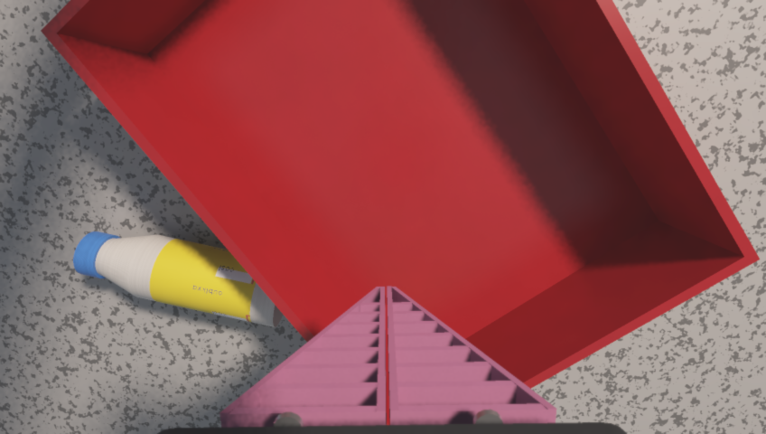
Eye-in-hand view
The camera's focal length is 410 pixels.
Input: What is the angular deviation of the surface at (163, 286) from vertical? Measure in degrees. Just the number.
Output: 89
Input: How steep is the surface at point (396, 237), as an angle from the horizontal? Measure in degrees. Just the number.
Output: 0
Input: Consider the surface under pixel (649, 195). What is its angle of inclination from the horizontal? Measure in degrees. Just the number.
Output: 90
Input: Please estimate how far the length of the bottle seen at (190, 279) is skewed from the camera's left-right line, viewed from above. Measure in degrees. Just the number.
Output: 12
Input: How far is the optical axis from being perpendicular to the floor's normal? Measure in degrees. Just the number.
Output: 75
